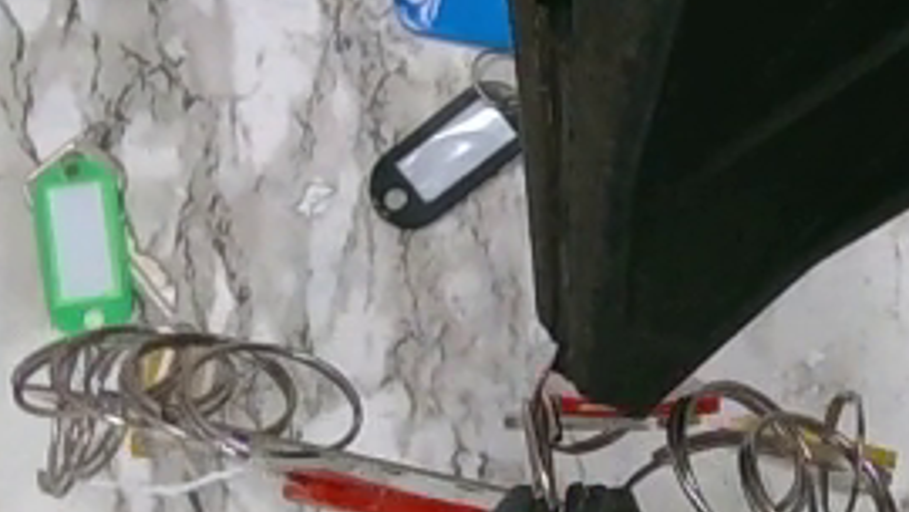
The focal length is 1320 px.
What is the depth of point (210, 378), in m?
0.34
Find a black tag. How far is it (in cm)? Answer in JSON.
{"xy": [439, 160], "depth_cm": 34.8}
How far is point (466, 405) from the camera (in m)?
0.34
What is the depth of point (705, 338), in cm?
14.9
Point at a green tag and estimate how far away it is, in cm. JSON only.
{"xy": [79, 244], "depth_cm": 34.1}
